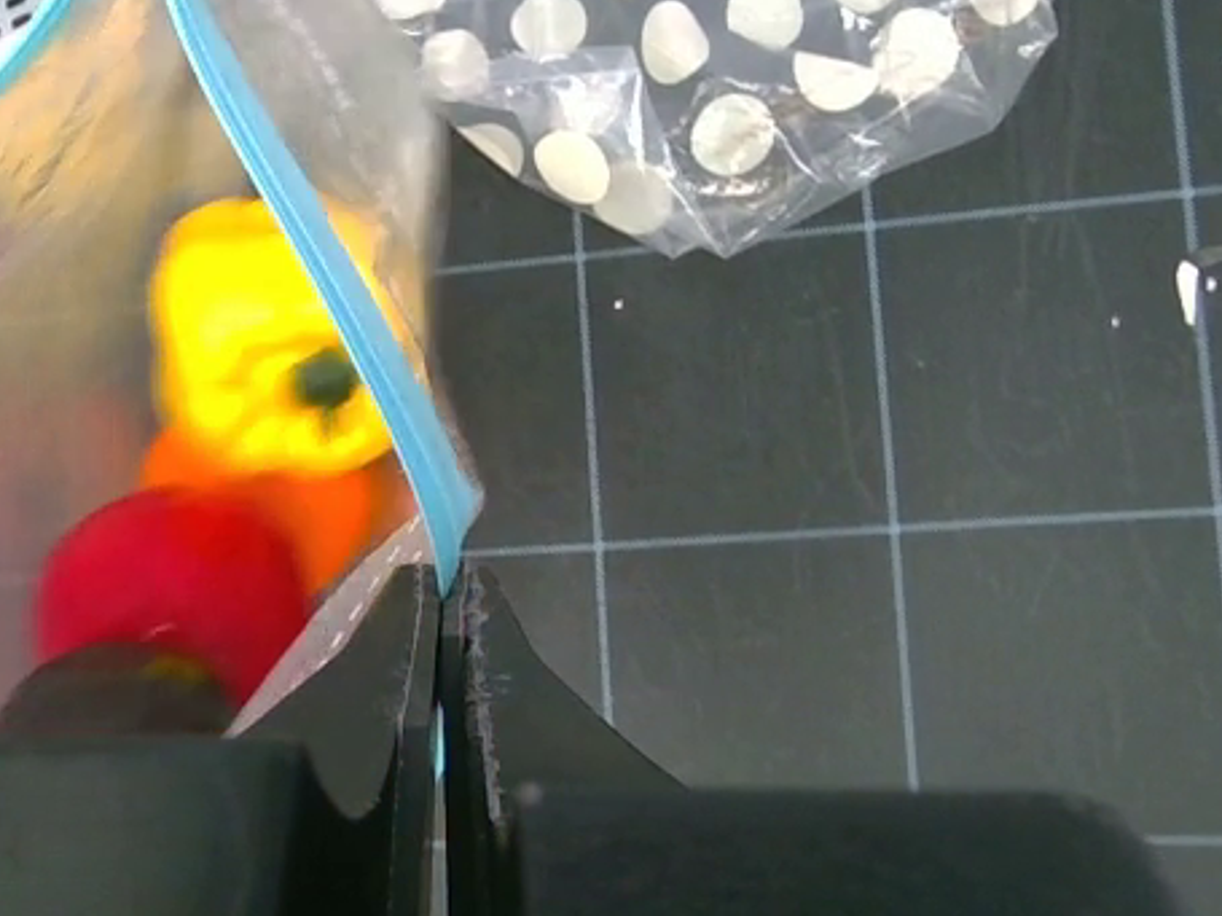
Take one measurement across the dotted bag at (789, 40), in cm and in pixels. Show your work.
Real span ≈ 23.0 cm
Opposite edges: (417, 40), (1051, 40)
Apparent span = 1051 − 417 = 634 px
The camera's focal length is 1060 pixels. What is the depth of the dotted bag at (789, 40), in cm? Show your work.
Distance = focal length × real span ÷ apparent span = 1060 × 23.0 ÷ 634 = 38.5 cm
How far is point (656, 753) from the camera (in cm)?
38.3
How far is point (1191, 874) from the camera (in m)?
0.03
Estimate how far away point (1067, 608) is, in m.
0.36
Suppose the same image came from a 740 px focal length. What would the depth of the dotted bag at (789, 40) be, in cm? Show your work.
Distance = focal length × real span ÷ apparent span = 740 × 23.0 ÷ 634 = 26.8 cm
